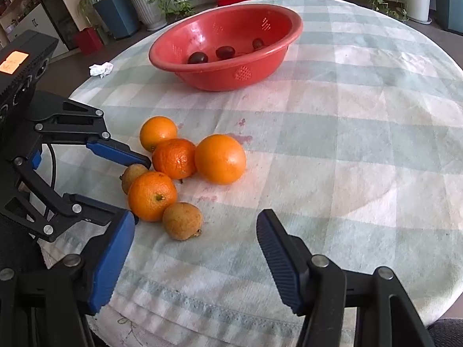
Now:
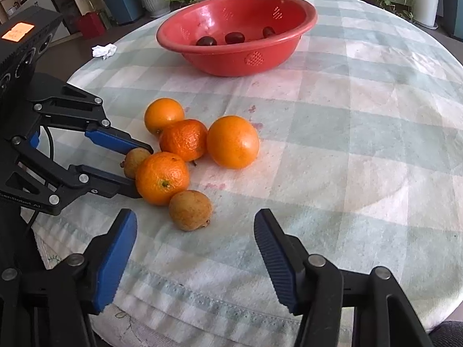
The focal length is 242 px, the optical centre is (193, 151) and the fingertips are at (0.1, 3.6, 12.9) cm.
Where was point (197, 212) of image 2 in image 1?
[185, 221]
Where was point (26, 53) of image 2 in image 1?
[22, 82]
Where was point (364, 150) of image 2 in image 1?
[351, 156]
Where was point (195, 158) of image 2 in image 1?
[184, 176]
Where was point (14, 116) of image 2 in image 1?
[15, 137]
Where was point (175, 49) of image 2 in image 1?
[167, 68]
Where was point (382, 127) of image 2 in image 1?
[370, 131]
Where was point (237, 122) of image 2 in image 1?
[223, 140]
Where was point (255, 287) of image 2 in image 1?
[245, 291]
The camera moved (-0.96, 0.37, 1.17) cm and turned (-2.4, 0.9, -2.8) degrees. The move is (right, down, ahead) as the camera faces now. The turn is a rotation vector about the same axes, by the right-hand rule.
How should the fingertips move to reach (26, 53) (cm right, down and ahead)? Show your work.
Match in image 1: (22, 82)
Lens distortion: too large to triangulate
Estimated depth ≈ 11.3 cm
Right of the camera ≈ -10.2 cm
Down from the camera ≈ -6.0 cm
Offset = (right, down, depth) - fingertips = (-10.2, -6.0, 11.3) - (0.1, 3.6, 12.9) = (-10.3, -9.6, -1.6) cm
Would the fingertips close on that exact spot? no
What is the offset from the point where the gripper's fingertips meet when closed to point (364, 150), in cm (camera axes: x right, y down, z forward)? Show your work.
Match in image 1: (351, 156)
Lens distortion: too large to triangulate
Estimated depth ≈ 15.6 cm
Right of the camera ≈ 13.4 cm
Down from the camera ≈ -0.1 cm
Offset = (right, down, depth) - fingertips = (13.4, -0.1, 15.6) - (0.1, 3.6, 12.9) = (13.3, -3.7, 2.7) cm
Would the fingertips close on that exact spot? no
